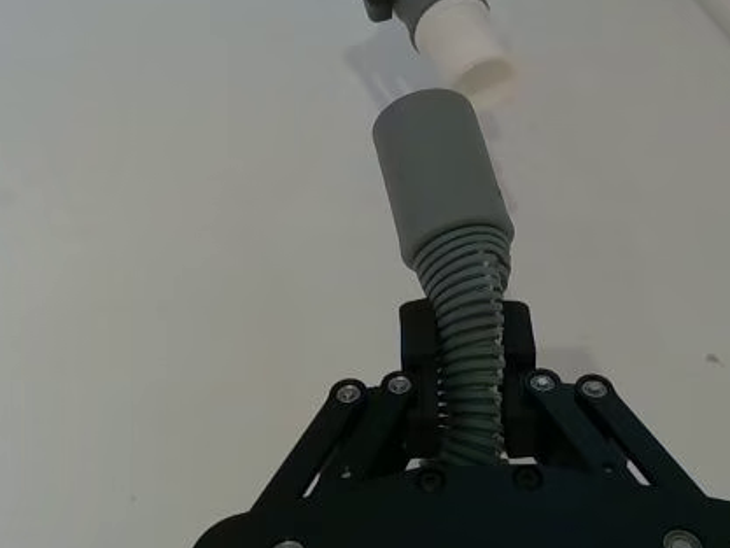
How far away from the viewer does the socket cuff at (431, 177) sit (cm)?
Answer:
16.9 cm.
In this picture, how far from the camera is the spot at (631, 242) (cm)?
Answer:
37.0 cm.
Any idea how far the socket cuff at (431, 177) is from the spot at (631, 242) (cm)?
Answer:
24.1 cm.
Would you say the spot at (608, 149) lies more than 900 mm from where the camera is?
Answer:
Nope.
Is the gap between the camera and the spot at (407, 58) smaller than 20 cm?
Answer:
Nope.
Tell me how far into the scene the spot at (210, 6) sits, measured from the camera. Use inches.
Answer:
16.8 in.
